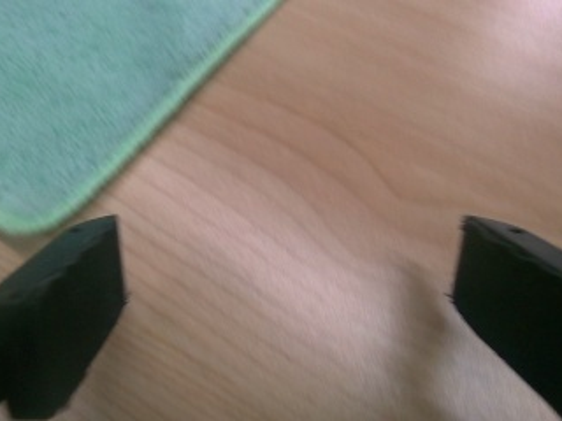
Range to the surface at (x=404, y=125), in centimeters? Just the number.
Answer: 13.8
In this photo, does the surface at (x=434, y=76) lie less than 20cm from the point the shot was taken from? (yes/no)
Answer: yes
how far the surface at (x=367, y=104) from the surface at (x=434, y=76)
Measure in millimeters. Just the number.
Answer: 30
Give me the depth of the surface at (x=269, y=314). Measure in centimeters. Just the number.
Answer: 10.9
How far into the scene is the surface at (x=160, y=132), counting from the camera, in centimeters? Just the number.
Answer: 13.2
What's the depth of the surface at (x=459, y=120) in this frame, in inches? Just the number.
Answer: 5.5
